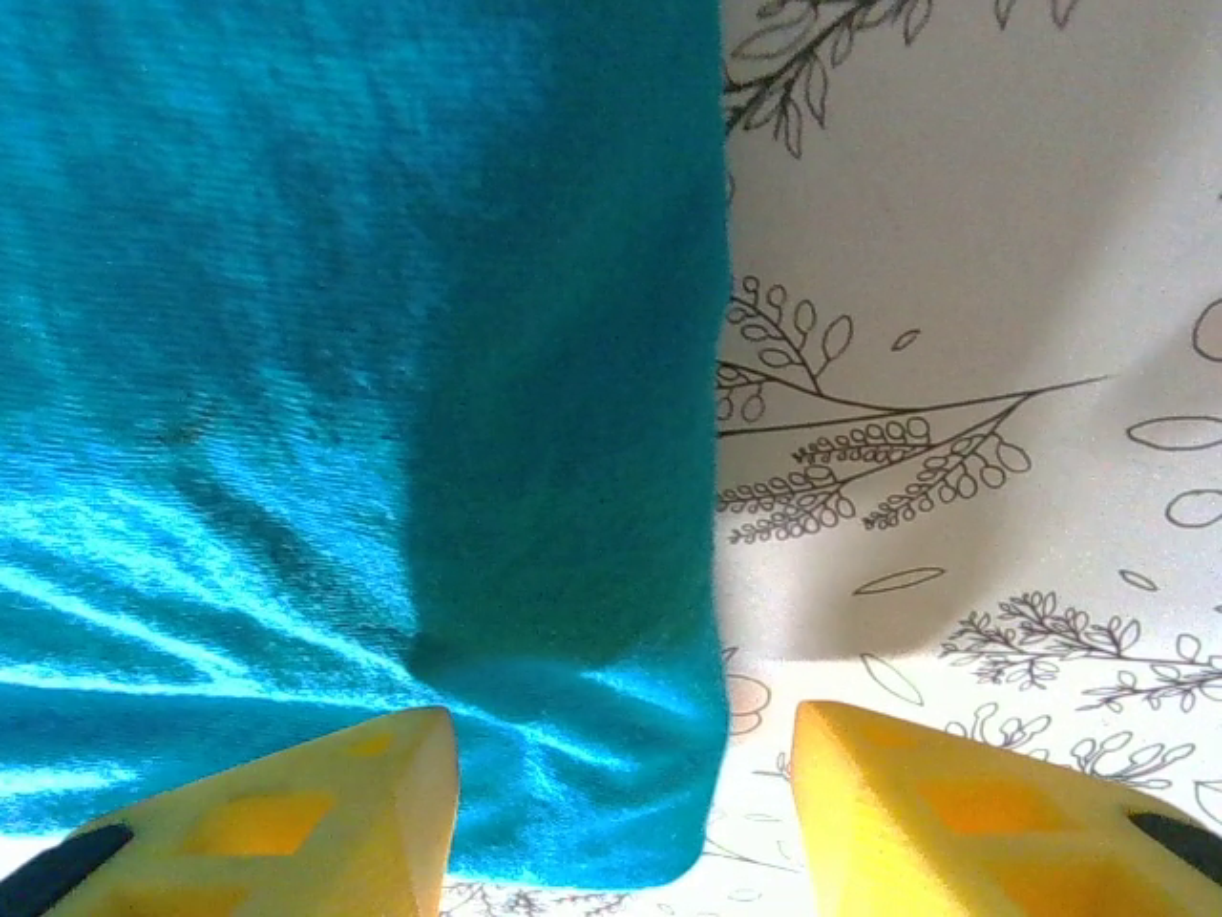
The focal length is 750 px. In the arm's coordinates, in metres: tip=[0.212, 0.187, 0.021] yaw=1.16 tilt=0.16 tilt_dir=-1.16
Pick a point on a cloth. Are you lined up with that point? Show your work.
Cloth: pixel (367, 276)
Where the gripper would land: (626, 742)
Error right in the image: about -0.018 m
Error up in the image: about 0.062 m
Image right, in the arm's axes = (cos(yaw), sin(yaw)) = (cos(1.16), sin(1.16)) = (0.399, 0.917)
Image up, in the arm's axes = (-sin(yaw), cos(yaw)) = (-0.917, 0.399)
Move = error right * image right + error up * image up = -0.018 * (0.399, 0.917) + 0.062 * (-0.917, 0.399) = (-0.064, 0.008) m
Target = tip + move = (0.212, 0.187) + (-0.064, 0.008) = (0.148, 0.195) m
Length of the move = sqrt((-0.064)^2 + 0.008^2) = 0.064 m
Lined up (within 0.02 m)? 0.064 >= 0.02, so no
